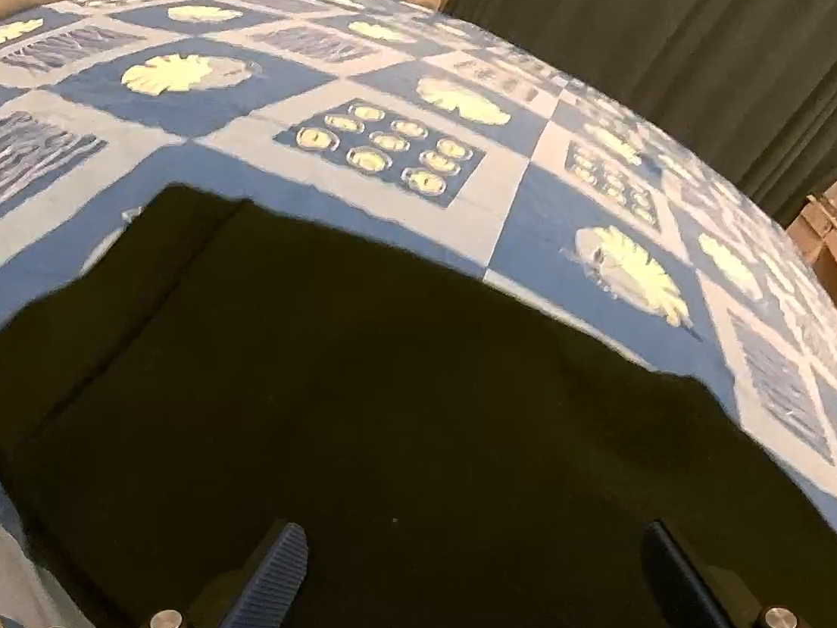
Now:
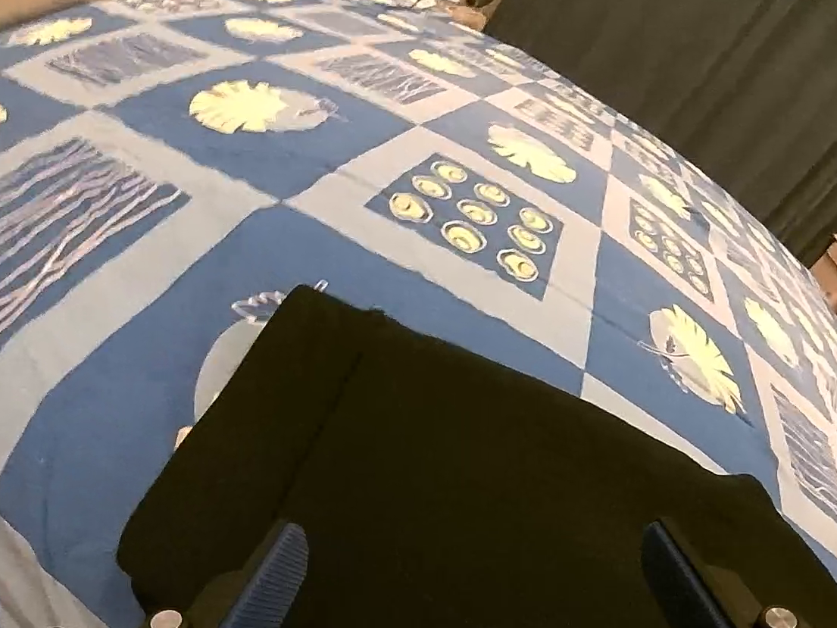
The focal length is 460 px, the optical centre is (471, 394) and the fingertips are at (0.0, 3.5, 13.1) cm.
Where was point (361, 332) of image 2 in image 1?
[219, 213]
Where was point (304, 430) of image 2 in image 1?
[148, 287]
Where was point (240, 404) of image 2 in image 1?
[98, 270]
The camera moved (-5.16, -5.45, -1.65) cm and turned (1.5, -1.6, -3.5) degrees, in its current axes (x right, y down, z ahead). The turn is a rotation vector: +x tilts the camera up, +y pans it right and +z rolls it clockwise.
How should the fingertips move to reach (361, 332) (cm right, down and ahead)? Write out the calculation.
Same point in image 1: (219, 213)
Lens distortion: too large to triangulate
Depth: about 18.9 cm
Right of the camera = (x - centre x) * depth / focal length = (361 - 471) * 18.9 / 460 = -4.5 cm
Down from the camera = (y - centre y) * depth / focal length = (332 - 394) * 18.9 / 460 = -2.5 cm
From the fingertips = (right, down, depth) - fingertips = (-4.5, -2.5, 18.9) - (0.0, 3.5, 13.1) = (-4.5, -6.0, 5.8) cm
Would the fingertips close on that exact spot? no
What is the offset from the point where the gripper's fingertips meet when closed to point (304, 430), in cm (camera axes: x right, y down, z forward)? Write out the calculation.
Same point in image 1: (148, 287)
Lens distortion: too large to triangulate
Depth: about 15.8 cm
Right of the camera: about -6.0 cm
Down from the camera: about 1.3 cm
From the fingertips = (right, down, depth) - fingertips = (-6.0, 1.3, 15.8) - (0.0, 3.5, 13.1) = (-6.0, -2.2, 2.7) cm
Would the fingertips close on that exact spot? no
